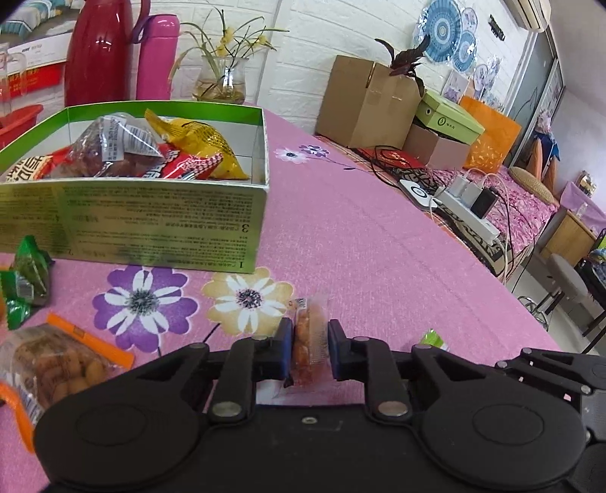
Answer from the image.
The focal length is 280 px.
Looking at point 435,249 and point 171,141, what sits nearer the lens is point 171,141.
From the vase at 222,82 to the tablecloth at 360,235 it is forty centimetres.
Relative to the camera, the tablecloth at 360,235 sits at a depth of twenty-seven centimetres.
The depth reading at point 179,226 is sixteen centimetres.
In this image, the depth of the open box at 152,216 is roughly fifteen centimetres.
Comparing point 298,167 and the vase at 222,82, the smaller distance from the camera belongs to point 298,167.
